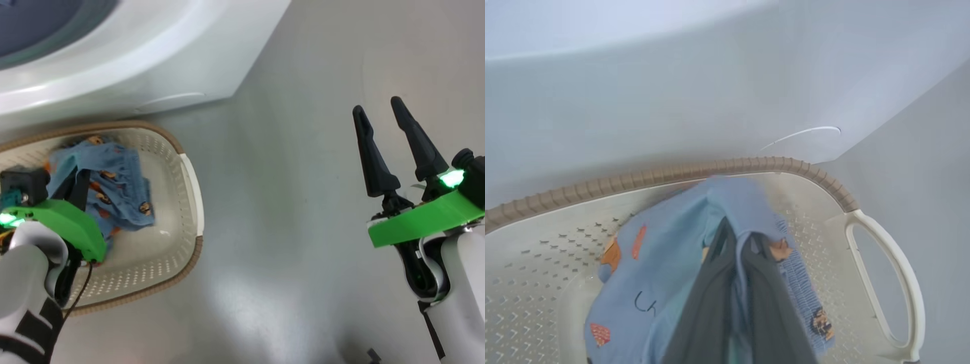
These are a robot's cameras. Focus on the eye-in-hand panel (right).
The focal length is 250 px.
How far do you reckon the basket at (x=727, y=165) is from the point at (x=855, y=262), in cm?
Around 12.8 centimeters
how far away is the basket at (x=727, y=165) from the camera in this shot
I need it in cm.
Around 17.5 centimeters
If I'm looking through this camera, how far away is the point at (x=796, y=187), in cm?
Around 20.5 centimeters
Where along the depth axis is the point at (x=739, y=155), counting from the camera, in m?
Around 0.196 meters
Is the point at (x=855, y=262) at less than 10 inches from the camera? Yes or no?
Yes
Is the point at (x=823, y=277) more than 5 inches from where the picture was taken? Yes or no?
Yes
